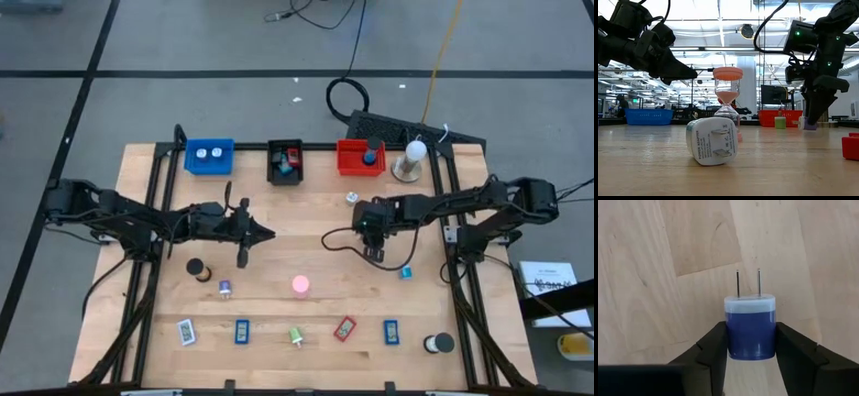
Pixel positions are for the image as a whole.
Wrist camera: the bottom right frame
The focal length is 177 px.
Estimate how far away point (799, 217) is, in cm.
12.7
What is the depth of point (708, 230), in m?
0.124
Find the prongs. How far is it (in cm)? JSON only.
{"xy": [759, 284], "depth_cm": 12.5}
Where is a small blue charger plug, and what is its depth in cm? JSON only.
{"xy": [749, 322], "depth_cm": 9.1}
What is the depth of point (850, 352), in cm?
13.2
